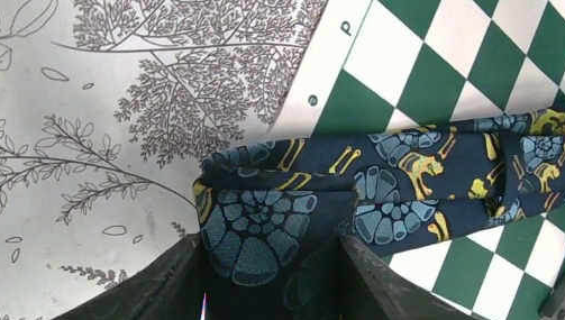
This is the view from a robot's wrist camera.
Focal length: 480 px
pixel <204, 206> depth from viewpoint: 13 centimeters
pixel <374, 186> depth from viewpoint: 22 centimeters
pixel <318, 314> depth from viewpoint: 13 centimeters
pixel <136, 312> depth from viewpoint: 8 centimeters
